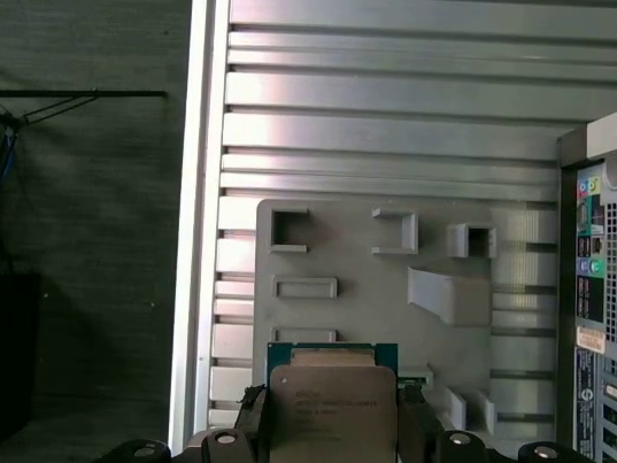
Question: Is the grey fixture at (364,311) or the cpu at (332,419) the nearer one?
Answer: The cpu

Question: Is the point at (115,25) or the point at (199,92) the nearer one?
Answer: The point at (199,92)

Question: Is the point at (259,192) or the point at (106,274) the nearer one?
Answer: The point at (259,192)

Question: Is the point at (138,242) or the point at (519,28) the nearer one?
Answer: The point at (519,28)

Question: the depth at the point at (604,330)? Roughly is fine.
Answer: Approx. 37 cm

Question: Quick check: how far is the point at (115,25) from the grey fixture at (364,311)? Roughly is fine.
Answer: Approx. 125 cm

